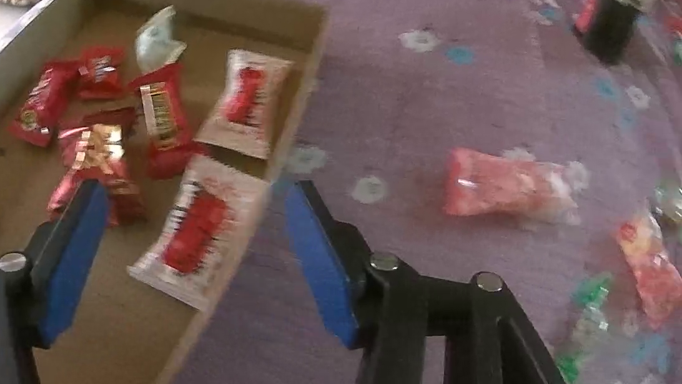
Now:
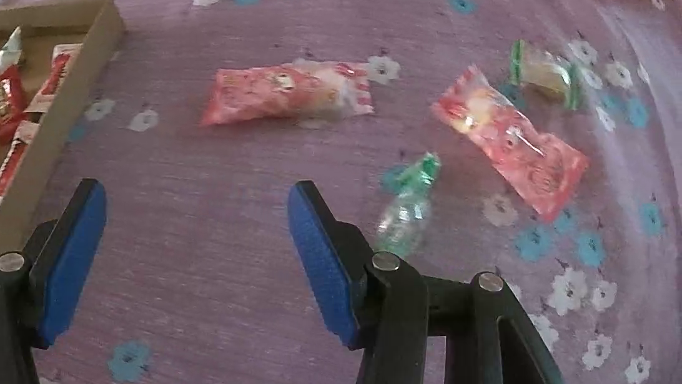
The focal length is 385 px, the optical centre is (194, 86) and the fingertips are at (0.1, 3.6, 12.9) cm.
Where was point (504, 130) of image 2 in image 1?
[652, 258]
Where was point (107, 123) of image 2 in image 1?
[321, 182]
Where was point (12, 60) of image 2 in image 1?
[166, 56]
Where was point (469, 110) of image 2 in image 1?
[637, 235]
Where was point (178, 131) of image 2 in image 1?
[409, 210]
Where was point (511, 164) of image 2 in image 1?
[649, 288]
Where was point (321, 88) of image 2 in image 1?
[551, 194]
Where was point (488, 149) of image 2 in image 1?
[638, 272]
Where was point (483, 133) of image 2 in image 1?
[640, 258]
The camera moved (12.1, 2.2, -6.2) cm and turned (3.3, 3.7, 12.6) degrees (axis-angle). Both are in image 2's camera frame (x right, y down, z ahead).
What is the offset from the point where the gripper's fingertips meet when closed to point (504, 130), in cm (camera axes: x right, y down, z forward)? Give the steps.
In image 1: (652, 258)
Lens distortion: too large to triangulate
Estimated depth ≈ 14.5 cm
Right of the camera ≈ 15.5 cm
Down from the camera ≈ 2.2 cm
From the fingertips = (right, down, depth) - fingertips = (15.5, 2.2, 14.5) - (0.1, 3.6, 12.9) = (15.4, -1.4, 1.6) cm
Is that point where the fingertips would close? no
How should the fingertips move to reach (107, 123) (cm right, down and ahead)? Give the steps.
In image 1: (321, 182)
Lens distortion: small
Without the rotation = (321, 182) rotated by (-3.3, -3.7, -12.6) degrees = (316, 176)
Shift in x = 316 - 107 = 209 px
Pixels from centre = 316 - 194 = 122 px
Depth = (focal length × move right - pixels from centre × move ahead) / shift = (385 × 12.1 - 122 × (-6.2)) / 209 = (4658.5 - (-756.4)) / 209 = 5414.9 / 209 = 25.9 cm
Right of the camera = (x - centre x) × depth / focal length = (107 - 194) × 25.9 / 385 = -5.9 cm
Down from the camera = (y - centre y) × depth / focal length = (123 - 86) × 25.9 / 385 = 2.5 cm
From the fingertips = (right, down, depth) - fingertips = (-5.9, 2.5, 25.9) - (0.1, 3.6, 12.9) = (-6.0, -1.1, 13.0) cm
Is that point where the fingertips would close? no
